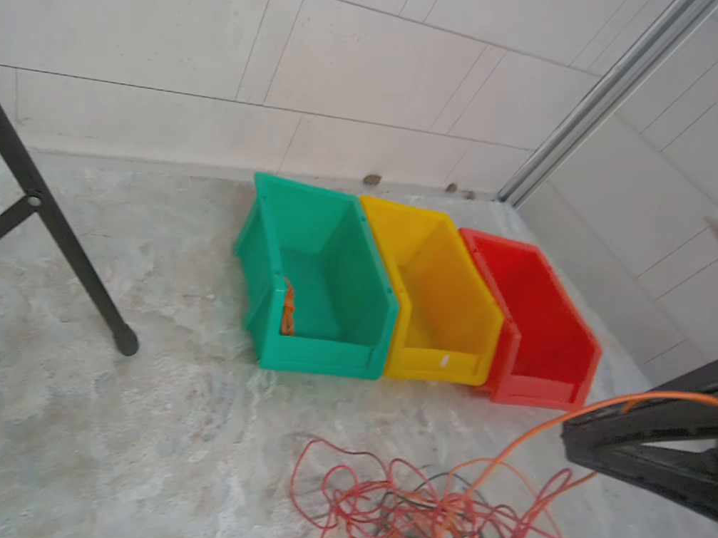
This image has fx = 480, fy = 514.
- the surface at column 364, row 49 depth: 23.2 in
- the surface at column 88, row 172 depth: 17.6 in
- the surface at column 551, row 378 distance from viewpoint: 23.6 in
- camera depth of the surface at column 343, row 292: 20.5 in
- Euclidean distance the surface at column 551, row 378 to the surface at column 88, row 172: 21.4 in
